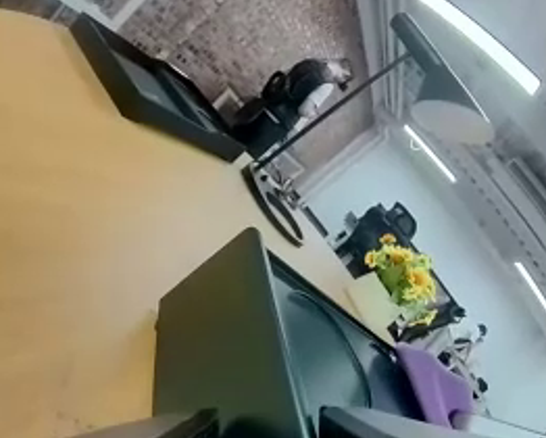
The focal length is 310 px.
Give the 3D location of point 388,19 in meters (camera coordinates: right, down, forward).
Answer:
(1.259, -2.224, 3.104)

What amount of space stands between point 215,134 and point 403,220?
1.886 meters

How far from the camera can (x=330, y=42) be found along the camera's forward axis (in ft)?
11.279

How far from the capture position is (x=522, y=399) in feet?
11.944

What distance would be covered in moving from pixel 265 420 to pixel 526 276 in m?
5.781

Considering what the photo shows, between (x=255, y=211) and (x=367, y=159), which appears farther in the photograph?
(x=367, y=159)

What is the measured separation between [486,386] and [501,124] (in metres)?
3.895

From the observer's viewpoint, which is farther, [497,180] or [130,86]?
[497,180]

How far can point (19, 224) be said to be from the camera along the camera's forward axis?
144 mm

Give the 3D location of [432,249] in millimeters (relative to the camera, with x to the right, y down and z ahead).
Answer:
(2598, 465, 4794)

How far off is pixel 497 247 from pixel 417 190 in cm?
160.5

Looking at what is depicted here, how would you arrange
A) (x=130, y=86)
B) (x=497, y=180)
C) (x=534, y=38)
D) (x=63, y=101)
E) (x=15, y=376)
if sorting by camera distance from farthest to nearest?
1. (x=497, y=180)
2. (x=534, y=38)
3. (x=130, y=86)
4. (x=63, y=101)
5. (x=15, y=376)

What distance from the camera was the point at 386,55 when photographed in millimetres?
3857

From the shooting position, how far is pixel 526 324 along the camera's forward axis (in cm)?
405.5

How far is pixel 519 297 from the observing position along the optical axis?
419.6cm

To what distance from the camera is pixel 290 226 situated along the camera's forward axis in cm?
67.1

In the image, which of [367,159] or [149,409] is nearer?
[149,409]

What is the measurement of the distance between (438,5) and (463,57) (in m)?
1.175

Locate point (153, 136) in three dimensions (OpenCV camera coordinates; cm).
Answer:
(-15.3, -10.7, 38.8)

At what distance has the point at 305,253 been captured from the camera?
622mm

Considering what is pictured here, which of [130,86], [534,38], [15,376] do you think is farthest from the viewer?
[534,38]

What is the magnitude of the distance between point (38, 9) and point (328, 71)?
80.31 inches

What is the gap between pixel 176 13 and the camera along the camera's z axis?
83.21 inches
